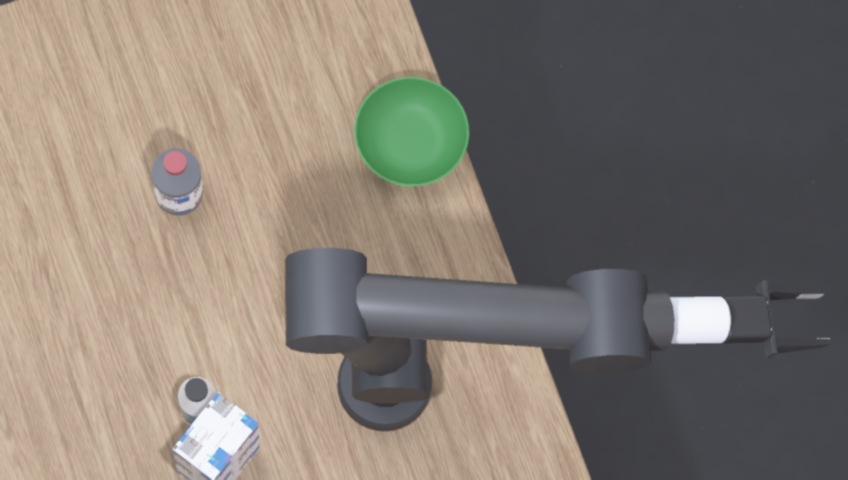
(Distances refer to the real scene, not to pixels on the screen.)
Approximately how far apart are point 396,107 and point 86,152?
17.08 inches

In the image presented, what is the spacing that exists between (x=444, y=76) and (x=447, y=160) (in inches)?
40.16

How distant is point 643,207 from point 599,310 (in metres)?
1.492

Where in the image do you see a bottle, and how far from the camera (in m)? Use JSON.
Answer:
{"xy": [177, 181], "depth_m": 3.500}

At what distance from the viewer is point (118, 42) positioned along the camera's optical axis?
3.672 meters

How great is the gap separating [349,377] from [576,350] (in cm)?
49.2

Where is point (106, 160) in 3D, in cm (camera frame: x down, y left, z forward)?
(-11.0, 43.8, 362.5)

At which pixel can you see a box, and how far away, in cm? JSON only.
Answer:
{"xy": [217, 443], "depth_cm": 334.9}

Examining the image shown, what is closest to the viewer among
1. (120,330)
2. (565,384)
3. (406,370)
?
(406,370)

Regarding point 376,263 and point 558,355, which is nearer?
point 376,263

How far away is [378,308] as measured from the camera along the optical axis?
3.080m

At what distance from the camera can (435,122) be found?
12.008 feet

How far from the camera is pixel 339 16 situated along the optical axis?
3.700m

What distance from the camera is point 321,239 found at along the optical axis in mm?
3610

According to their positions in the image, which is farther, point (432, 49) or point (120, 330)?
point (432, 49)

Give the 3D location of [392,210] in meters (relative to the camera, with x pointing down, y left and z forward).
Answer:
(-0.041, 0.044, 3.627)

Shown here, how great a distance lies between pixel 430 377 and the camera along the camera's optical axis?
353.1cm

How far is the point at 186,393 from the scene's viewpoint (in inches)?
134.19

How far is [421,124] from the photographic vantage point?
3.658 meters
